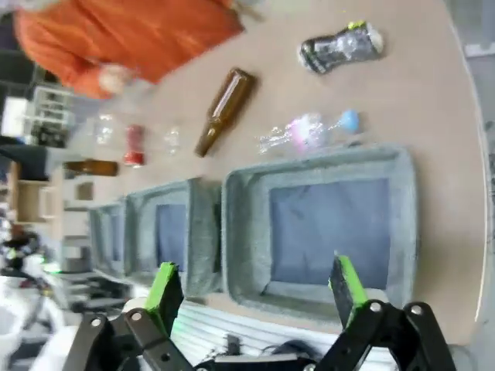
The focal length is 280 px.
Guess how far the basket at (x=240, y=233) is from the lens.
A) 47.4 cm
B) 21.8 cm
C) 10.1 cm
A
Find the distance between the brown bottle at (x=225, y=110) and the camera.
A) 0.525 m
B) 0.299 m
A
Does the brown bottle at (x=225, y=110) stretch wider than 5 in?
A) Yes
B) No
B
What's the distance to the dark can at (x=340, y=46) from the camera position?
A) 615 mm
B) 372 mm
B
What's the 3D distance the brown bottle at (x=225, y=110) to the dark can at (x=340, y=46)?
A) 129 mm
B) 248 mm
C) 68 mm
B
